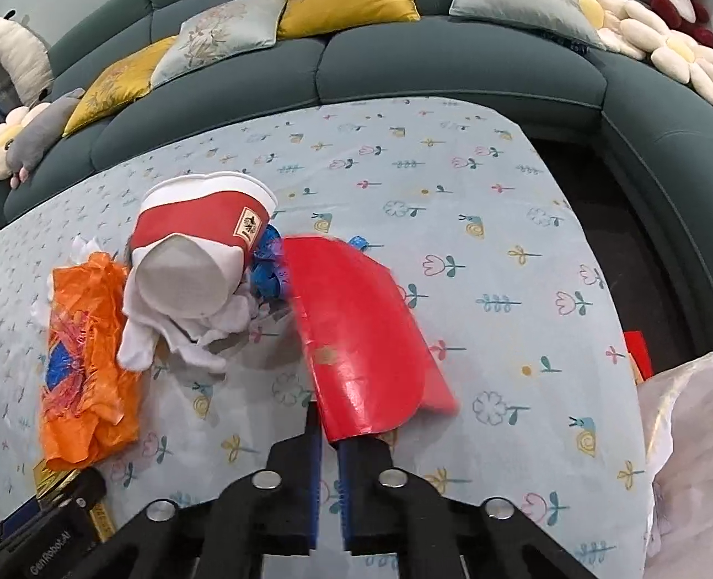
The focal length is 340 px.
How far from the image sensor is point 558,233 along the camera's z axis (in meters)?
0.195

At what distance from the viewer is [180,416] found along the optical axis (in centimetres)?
15.7

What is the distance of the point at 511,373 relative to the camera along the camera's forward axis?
0.149 meters

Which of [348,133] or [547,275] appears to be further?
[348,133]

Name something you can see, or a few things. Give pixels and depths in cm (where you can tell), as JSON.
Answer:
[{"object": "teal sofa", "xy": [439, 64], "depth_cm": 61.5}, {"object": "bent red card", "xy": [362, 334], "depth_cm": 11.7}, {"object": "white plastic bag", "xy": [703, 488]}, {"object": "cup", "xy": [196, 245], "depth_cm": 14.1}]

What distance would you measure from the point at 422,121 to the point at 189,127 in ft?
2.178

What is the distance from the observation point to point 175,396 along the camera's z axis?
16.5 centimetres

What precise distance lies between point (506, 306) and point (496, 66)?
0.707 meters

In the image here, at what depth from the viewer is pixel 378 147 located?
0.905 feet

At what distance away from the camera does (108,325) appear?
16.8 cm

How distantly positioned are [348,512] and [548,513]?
4.14 inches

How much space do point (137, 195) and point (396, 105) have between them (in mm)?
298

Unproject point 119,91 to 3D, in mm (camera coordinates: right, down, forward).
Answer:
(-734, -675, 767)

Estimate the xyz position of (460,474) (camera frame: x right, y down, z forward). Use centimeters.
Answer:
(4.6, 7.7, 12.6)

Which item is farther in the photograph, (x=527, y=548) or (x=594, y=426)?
(x=594, y=426)

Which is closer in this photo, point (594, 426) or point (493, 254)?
point (594, 426)

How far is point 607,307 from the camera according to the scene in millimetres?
160

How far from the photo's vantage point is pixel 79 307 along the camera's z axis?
0.552 feet
